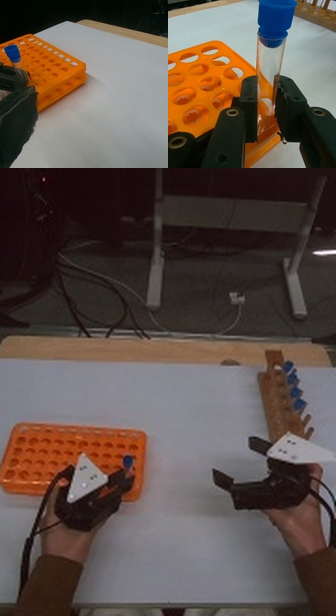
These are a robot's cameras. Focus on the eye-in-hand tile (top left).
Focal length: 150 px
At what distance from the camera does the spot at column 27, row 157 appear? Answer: Somewhere near 20.7 cm.
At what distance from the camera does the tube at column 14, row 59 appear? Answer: Somewhere near 19.8 cm.
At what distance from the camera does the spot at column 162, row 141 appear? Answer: Somewhere near 19.5 cm.
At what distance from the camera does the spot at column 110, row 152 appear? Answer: Somewhere near 19.5 cm.
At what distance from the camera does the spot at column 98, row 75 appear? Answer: Somewhere near 32.2 cm.
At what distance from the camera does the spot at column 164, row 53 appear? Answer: Somewhere near 35.0 cm.
